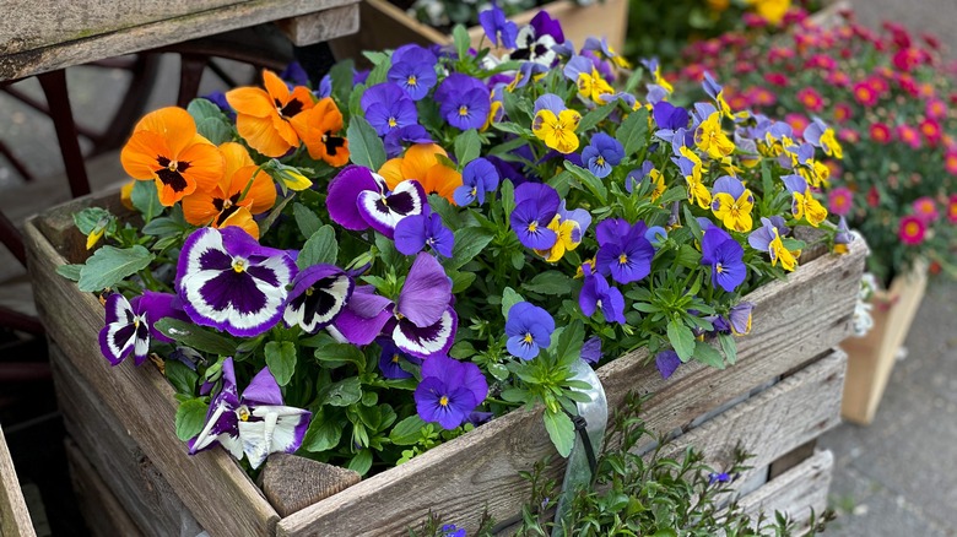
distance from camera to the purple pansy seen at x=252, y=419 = 0.862 m.
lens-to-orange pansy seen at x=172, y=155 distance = 0.937 m.
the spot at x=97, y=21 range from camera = 1.016 m.
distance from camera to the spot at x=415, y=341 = 0.886 m.
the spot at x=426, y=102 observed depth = 1.051 m.
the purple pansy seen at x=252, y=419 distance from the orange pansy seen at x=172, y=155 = 0.175 m.
